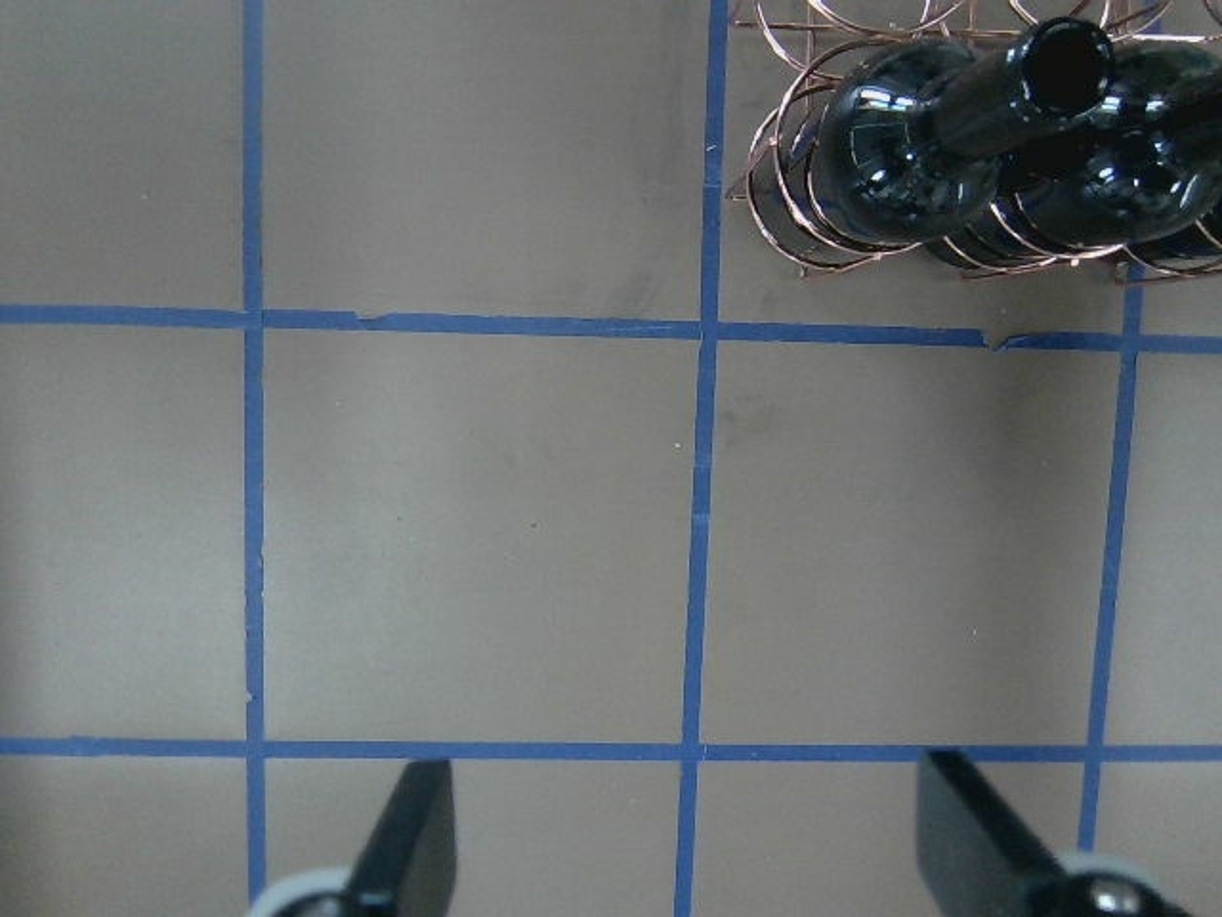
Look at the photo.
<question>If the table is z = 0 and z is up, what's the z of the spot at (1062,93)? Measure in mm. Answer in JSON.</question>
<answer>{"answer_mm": 253}</answer>
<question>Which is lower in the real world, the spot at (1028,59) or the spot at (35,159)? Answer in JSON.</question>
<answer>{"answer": "spot at (35,159)"}</answer>
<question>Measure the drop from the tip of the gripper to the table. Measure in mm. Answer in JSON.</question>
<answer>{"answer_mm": 333}</answer>
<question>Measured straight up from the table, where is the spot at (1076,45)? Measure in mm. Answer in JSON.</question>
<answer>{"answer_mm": 253}</answer>
